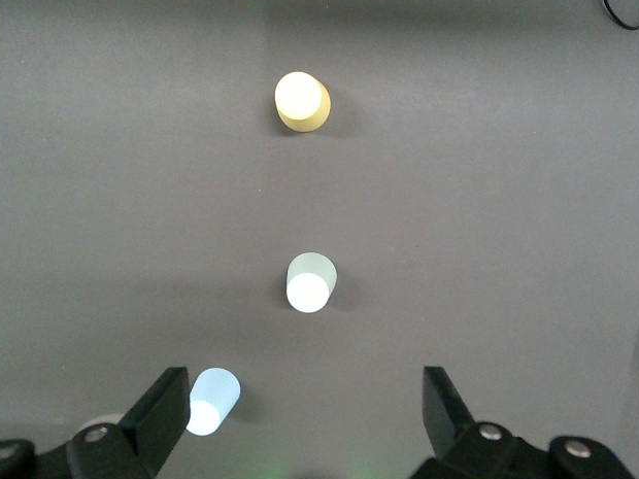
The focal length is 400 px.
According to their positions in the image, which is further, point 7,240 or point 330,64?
point 7,240

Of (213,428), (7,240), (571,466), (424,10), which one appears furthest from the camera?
(7,240)

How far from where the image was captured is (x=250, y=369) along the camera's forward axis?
25.70 inches

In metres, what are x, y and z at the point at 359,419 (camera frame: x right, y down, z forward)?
(0.066, 0.301, 0.662)

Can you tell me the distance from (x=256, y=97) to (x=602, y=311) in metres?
0.616

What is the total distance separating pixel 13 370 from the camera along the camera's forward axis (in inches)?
26.51

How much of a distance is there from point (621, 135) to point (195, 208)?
62.7 centimetres

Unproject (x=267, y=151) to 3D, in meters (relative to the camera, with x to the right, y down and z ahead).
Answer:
(-0.076, -0.128, 0.583)

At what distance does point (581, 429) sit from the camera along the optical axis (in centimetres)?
64.6

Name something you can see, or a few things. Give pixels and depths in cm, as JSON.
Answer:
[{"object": "pale green cup", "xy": [310, 282], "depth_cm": 52.7}, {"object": "yellow cup", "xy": [302, 101], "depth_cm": 48.2}, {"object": "light blue cup", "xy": [214, 402], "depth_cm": 58.6}]

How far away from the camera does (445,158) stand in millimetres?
573

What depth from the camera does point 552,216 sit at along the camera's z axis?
1.909 ft

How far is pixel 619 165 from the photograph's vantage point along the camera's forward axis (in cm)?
56.3

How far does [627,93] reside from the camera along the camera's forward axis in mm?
545

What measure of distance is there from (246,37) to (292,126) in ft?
0.465

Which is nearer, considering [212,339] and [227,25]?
[227,25]

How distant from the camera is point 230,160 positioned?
588 mm

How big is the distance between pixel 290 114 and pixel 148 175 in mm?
253
